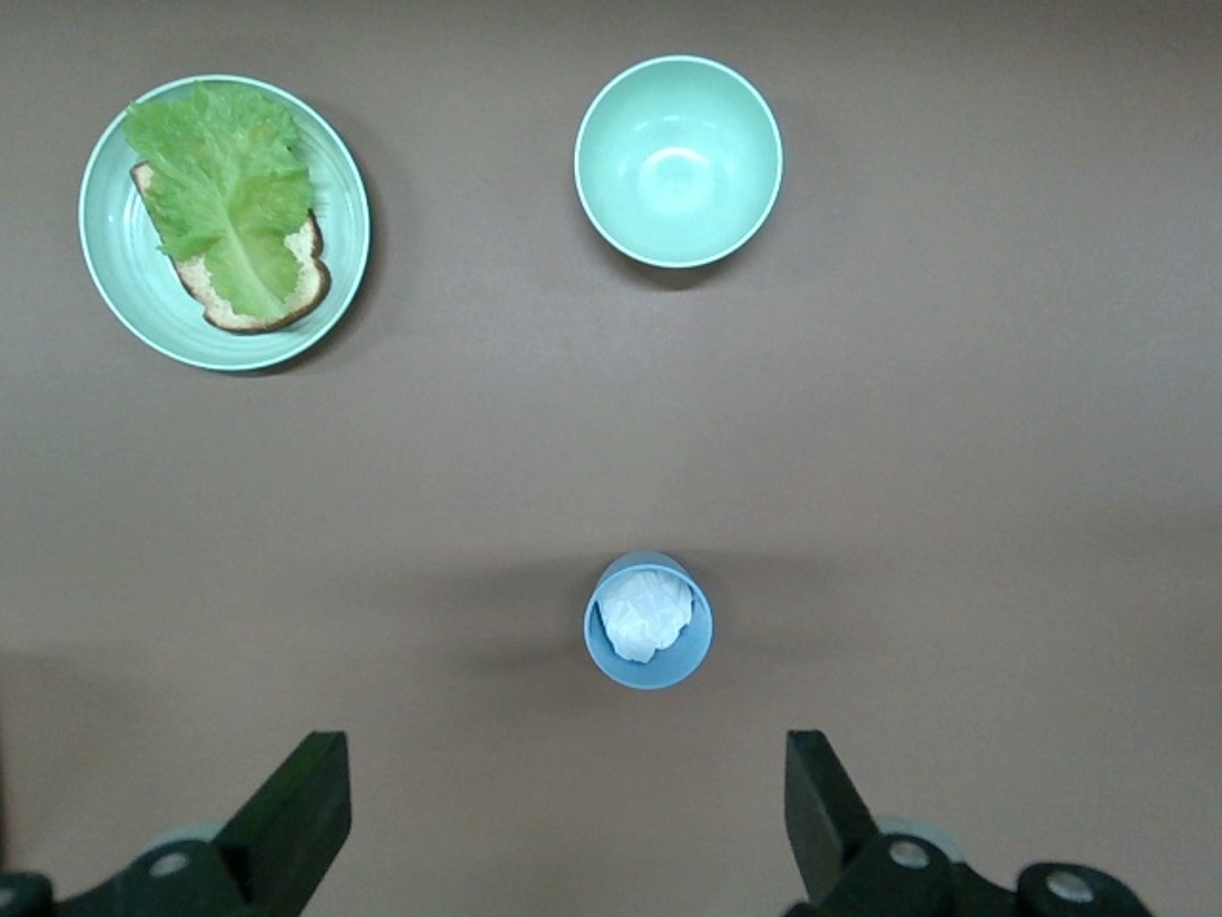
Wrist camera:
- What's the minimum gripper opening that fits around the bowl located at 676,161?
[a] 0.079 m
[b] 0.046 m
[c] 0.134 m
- c
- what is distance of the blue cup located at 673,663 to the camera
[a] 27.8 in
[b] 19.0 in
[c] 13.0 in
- b
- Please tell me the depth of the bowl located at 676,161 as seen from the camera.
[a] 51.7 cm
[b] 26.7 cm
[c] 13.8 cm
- a
